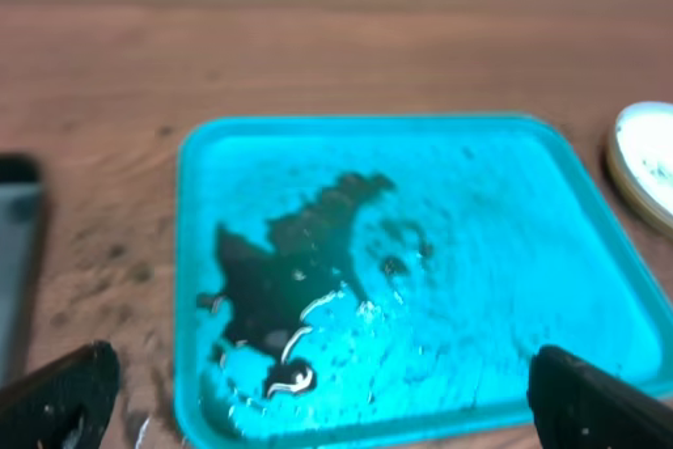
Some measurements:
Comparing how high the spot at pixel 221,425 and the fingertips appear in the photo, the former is lower.
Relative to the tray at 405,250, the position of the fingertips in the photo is lower.
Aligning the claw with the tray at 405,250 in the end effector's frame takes 2.9in to the right and 4.9in down.
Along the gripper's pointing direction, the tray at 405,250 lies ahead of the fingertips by 10.1in.
